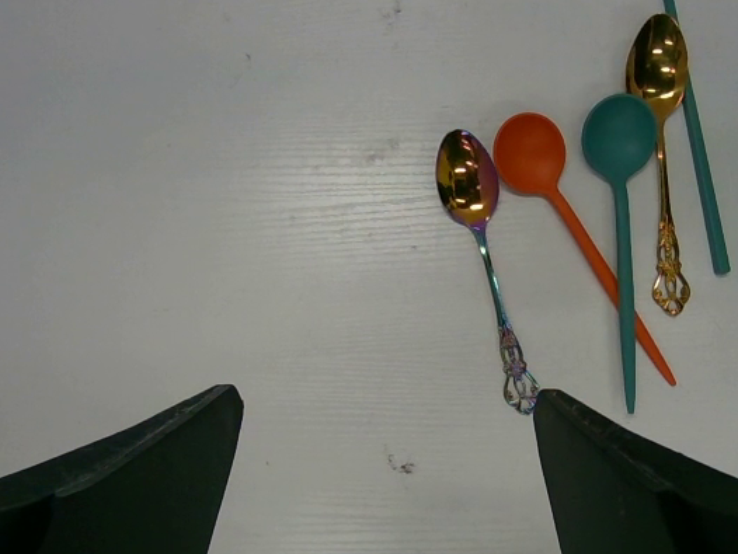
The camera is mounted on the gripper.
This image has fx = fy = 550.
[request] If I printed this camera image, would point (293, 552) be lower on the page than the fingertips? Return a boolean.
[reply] True.
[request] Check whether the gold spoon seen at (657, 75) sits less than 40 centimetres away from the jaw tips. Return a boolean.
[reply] True
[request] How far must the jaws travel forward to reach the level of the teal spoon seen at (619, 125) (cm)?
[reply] About 20.0 centimetres.
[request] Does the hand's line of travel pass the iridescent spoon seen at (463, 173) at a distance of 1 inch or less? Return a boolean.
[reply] False
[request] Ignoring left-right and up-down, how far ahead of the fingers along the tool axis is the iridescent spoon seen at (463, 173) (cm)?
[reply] Approx. 17.8 centimetres.
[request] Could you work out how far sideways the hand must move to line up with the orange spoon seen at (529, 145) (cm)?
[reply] Maybe 7.2 centimetres to the right.
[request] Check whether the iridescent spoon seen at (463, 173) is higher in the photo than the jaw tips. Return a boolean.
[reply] True.
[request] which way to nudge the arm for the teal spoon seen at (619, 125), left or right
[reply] Easy: right.
